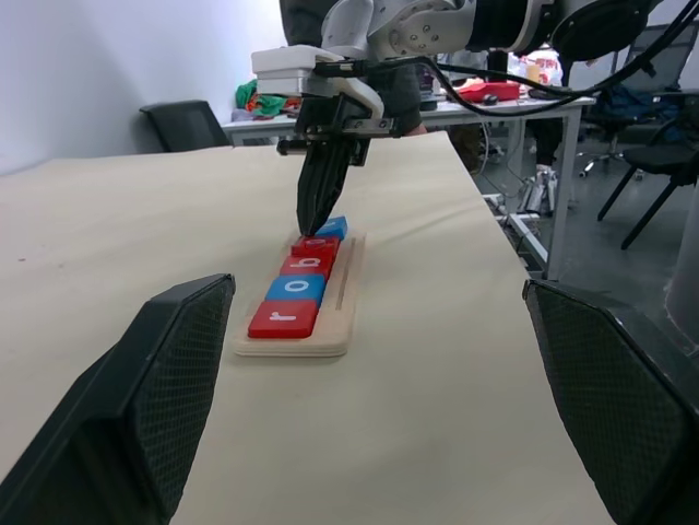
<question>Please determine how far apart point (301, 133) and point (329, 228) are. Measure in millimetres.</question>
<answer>Roughly 74mm.</answer>
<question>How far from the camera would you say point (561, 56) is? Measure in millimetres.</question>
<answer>Roughly 311mm.</answer>
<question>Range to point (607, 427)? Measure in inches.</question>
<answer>Roughly 2.8in.</answer>
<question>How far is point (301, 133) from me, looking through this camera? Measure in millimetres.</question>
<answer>Roughly 309mm.</answer>
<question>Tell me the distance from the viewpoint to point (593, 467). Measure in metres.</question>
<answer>Roughly 0.074m.</answer>
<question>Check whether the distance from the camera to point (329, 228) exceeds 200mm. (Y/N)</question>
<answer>Y.</answer>
